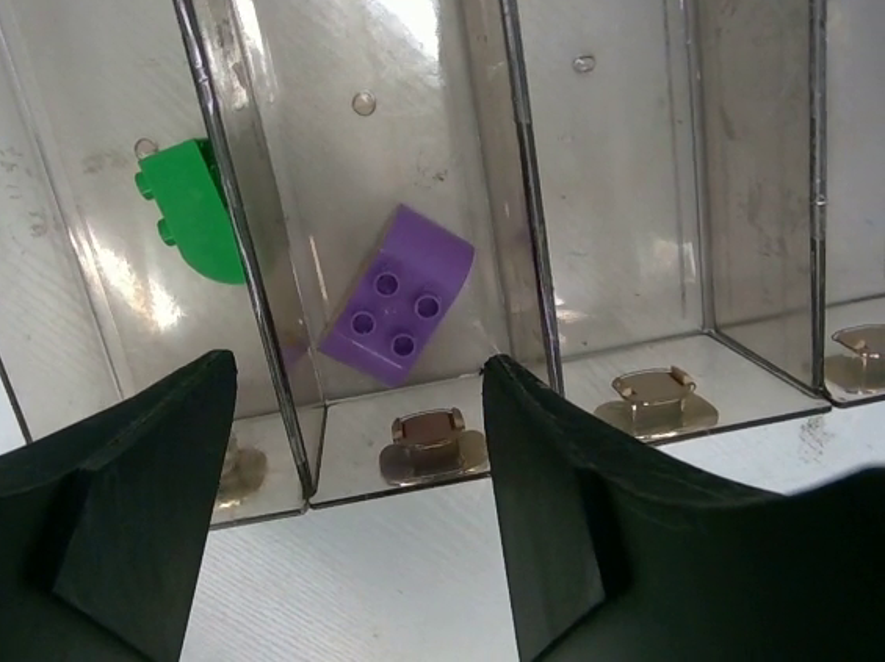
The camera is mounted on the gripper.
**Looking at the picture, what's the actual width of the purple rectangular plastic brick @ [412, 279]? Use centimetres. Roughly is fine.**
around 3 centimetres

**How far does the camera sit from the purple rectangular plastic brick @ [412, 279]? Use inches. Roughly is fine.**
around 8 inches

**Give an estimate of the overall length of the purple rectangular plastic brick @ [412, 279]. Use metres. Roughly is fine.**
around 0.06 metres

